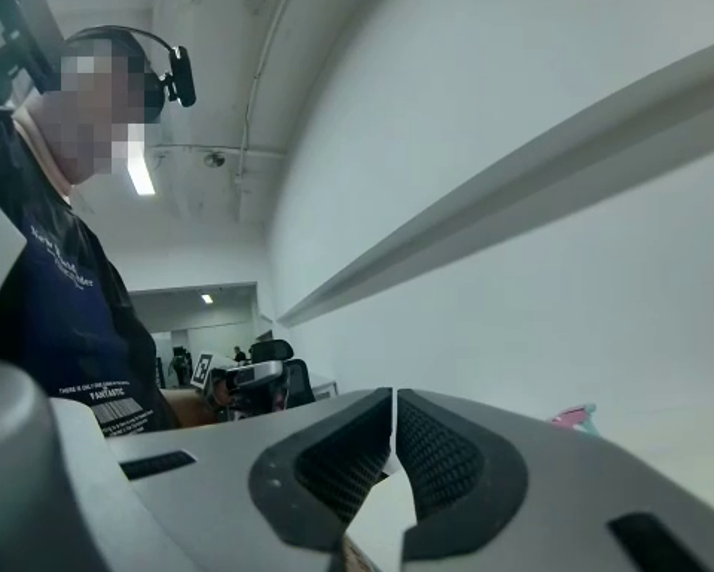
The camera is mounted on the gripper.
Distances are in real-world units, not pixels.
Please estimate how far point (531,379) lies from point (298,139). 2.39 m
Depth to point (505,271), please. 0.62 m
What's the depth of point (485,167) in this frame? 0.47 m
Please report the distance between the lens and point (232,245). 3.32 m
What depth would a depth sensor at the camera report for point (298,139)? 1.86 m
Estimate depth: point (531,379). 0.54 m
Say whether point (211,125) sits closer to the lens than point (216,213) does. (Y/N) Y
